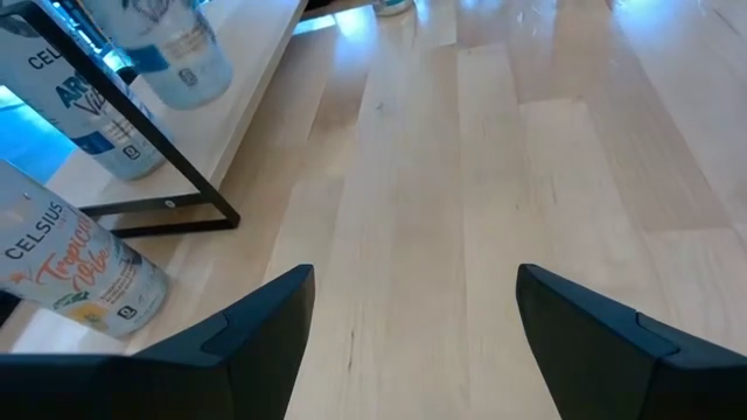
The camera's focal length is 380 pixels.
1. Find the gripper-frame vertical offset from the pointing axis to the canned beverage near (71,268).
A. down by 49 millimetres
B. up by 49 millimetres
A
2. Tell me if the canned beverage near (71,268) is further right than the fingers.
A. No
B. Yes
A
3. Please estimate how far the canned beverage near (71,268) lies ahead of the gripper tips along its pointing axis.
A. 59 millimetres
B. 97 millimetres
B
